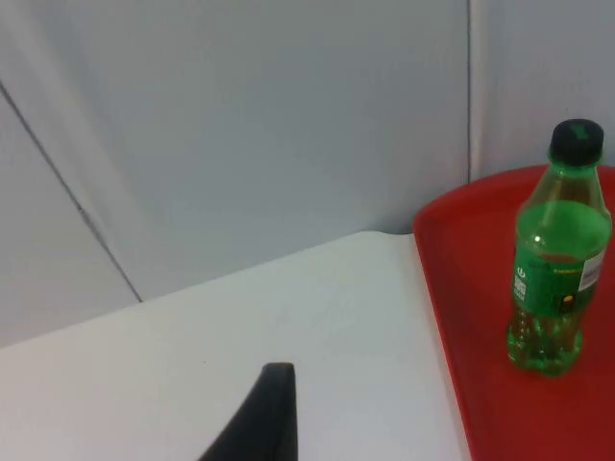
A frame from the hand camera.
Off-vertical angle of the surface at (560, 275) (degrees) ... 1
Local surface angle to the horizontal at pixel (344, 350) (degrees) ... 0
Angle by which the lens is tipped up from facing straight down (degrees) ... 47
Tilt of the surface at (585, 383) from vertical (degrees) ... 89
